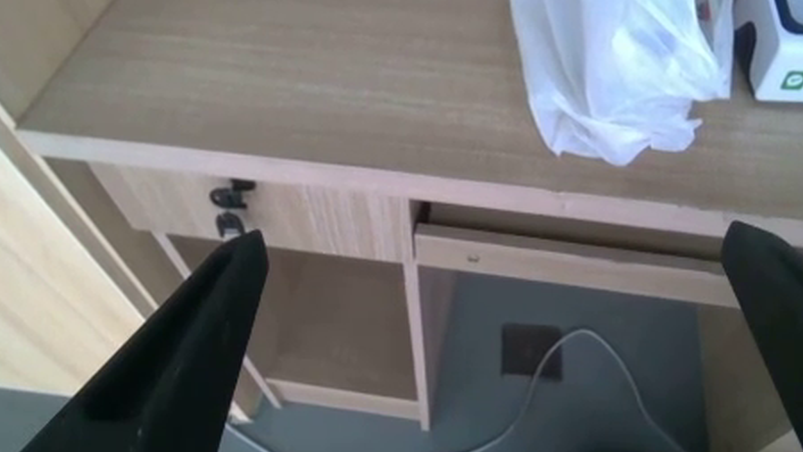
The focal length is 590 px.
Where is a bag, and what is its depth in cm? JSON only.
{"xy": [625, 58], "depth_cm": 36.4}
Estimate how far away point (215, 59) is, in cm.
49.4
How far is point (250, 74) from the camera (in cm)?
48.4
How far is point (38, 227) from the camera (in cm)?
53.8
